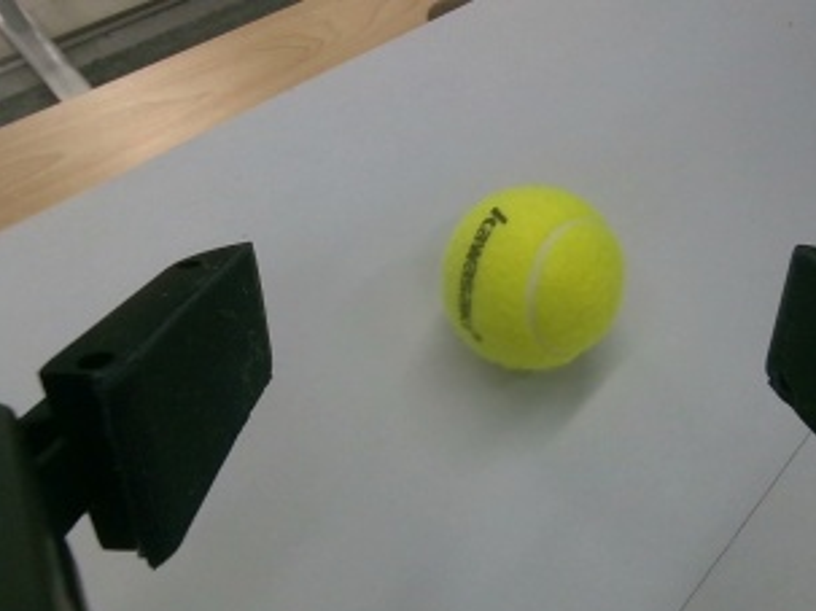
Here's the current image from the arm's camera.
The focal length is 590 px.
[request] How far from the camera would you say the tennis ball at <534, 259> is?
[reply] around 0.184 m
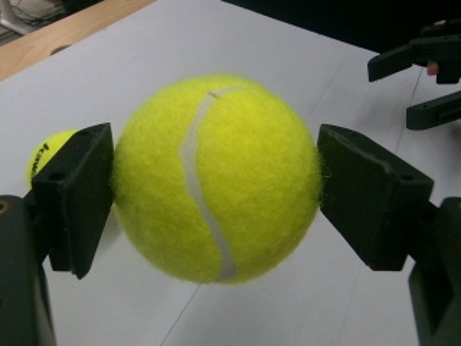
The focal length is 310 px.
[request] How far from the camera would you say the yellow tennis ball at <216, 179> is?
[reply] around 0.085 m
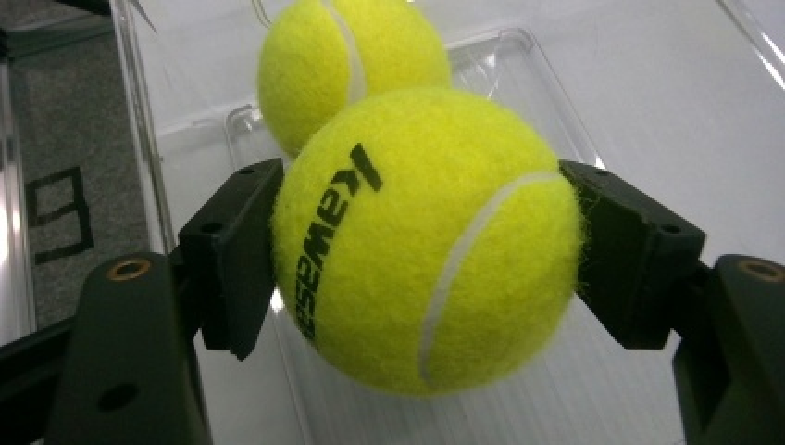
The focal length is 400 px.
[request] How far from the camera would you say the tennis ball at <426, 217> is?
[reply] around 0.072 m
